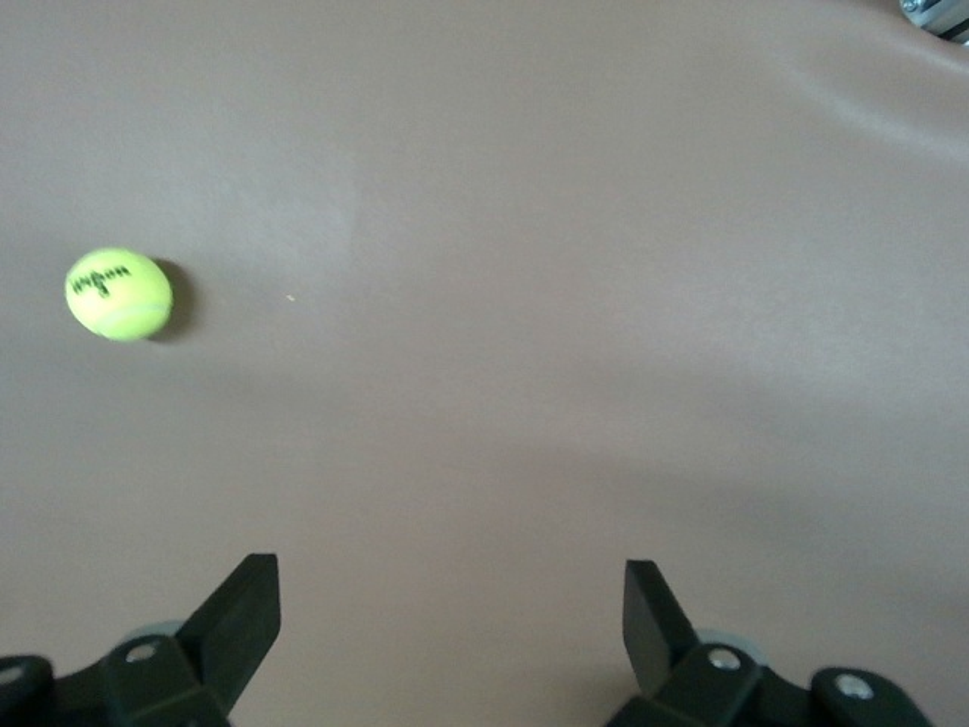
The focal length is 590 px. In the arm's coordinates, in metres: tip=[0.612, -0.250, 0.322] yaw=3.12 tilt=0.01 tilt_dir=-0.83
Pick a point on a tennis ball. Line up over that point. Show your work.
Tennis ball: pixel (118, 294)
Spot straight below the gripper: (479, 411)
Gap right in the image ~ -0.258 m
Gap up in the image ~ 0.099 m
Image right, in the arm's axes = (cos(yaw), sin(yaw)) = (cos(3.12), sin(3.12)) = (-1.000, 0.022)
Image up, in the arm's axes = (-sin(yaw), cos(yaw)) = (-0.022, -1.000)
Move = gap right * image right + gap up * image up = -0.258 * (-1.000, 0.022) + 0.099 * (-0.022, -1.000) = (0.256, -0.105) m
Target = tip + move = (0.612, -0.250) + (0.256, -0.105) = (0.868, -0.355) m
Distance to move = sqrt(0.256**2 + (-0.105)**2) = 0.277 m
Lined up before moving (within 0.02 m)? 0.277 >= 0.02, so no
